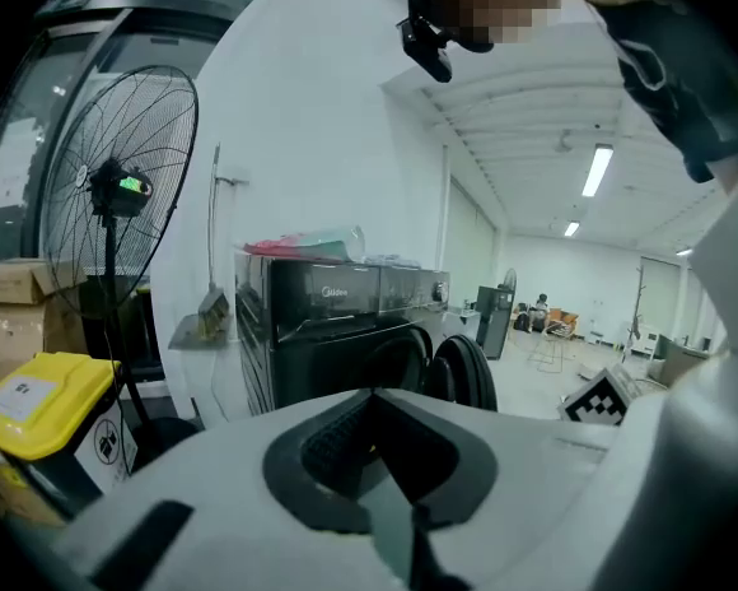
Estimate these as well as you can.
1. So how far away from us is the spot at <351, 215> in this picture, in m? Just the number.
1.187
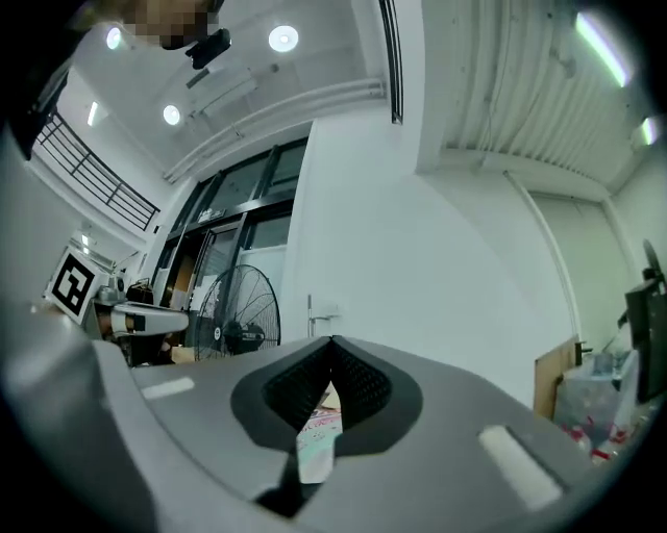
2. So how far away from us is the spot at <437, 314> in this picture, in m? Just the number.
0.777
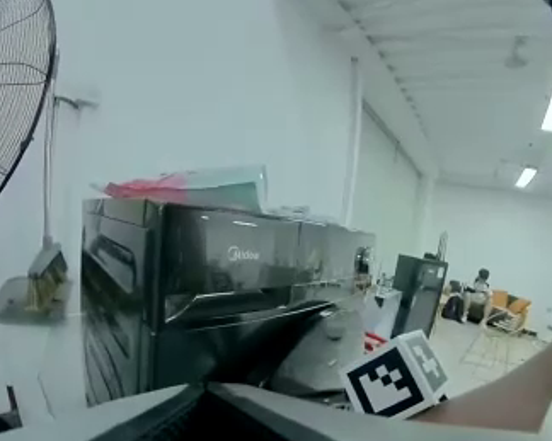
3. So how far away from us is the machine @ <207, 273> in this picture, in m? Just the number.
0.255
